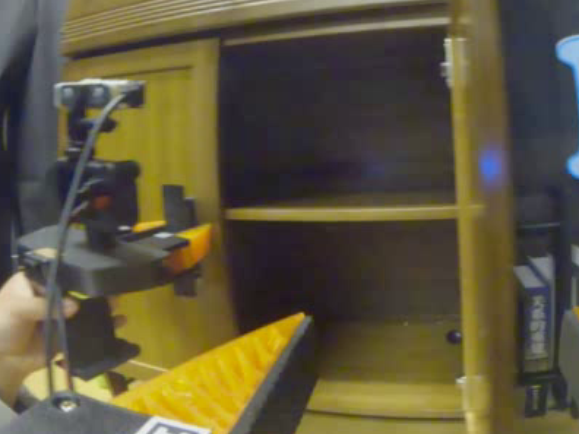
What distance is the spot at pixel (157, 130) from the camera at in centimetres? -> 54.6
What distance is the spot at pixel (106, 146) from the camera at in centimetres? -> 56.8
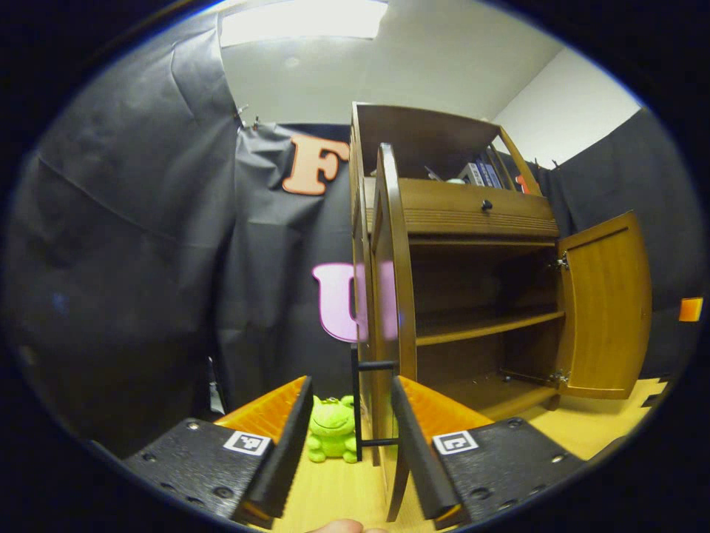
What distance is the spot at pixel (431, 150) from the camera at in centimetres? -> 79.4
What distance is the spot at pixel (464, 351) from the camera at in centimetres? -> 74.9
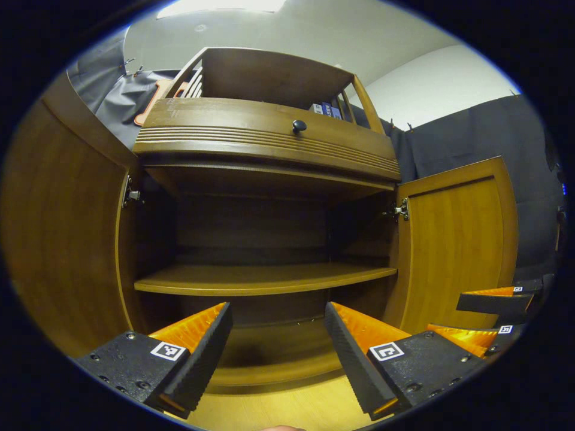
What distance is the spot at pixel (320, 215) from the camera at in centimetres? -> 67.0
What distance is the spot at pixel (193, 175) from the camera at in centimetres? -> 31.3
